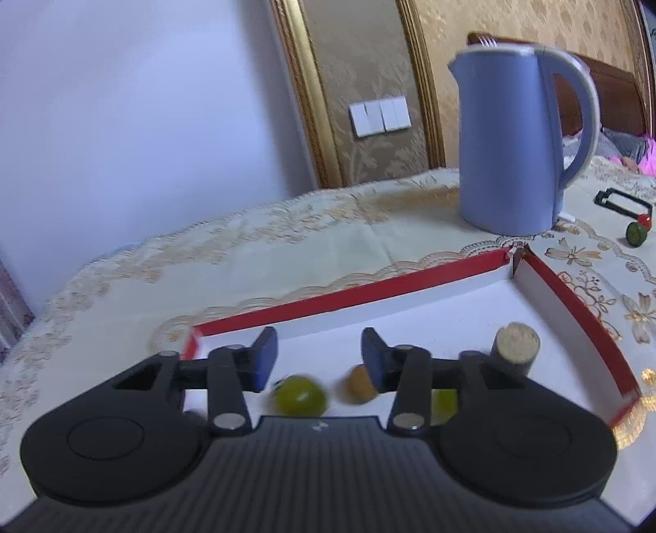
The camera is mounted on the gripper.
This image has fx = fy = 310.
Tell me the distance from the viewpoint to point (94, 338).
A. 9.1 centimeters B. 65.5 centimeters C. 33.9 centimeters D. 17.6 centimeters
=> C
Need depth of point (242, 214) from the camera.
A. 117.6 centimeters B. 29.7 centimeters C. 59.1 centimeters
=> C
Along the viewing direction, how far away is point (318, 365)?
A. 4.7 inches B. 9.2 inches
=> B
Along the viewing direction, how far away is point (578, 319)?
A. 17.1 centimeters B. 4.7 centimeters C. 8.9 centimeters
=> A
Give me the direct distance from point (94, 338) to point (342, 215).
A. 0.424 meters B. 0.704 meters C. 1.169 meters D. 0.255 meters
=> A
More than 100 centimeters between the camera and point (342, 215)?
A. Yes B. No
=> B
